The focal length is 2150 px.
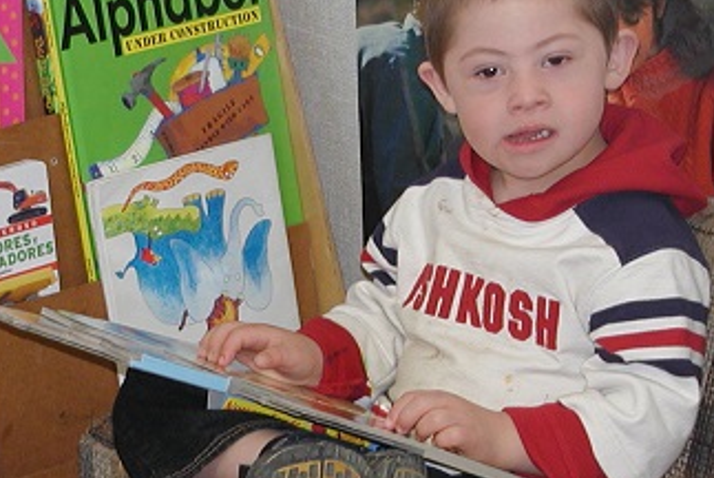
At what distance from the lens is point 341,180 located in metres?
3.32

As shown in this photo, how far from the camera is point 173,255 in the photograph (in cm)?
310

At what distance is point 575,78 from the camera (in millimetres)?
2434

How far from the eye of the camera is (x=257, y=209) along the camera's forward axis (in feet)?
10.4

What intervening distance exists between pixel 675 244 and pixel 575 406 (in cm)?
21

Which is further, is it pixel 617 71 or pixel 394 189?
pixel 394 189

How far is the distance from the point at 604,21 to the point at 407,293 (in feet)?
1.34

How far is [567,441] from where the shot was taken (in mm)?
2314

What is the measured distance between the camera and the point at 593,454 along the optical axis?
2.32 metres

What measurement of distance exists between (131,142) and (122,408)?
2.13ft

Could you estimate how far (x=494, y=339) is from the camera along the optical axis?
8.10ft

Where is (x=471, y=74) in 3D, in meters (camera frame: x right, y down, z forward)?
(0.13, -0.19, 2.49)

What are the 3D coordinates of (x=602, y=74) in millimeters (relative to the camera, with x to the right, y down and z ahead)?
(280, -188, 2456)

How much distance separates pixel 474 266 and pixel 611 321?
0.22 m

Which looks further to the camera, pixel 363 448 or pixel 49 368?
pixel 49 368

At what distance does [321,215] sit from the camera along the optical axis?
3.28m

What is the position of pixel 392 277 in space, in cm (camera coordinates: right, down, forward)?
(4, 5, 268)

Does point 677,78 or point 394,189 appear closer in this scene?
point 677,78

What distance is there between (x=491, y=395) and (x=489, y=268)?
5.8 inches

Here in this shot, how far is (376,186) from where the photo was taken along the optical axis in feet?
10.5

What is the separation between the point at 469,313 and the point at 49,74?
802 mm
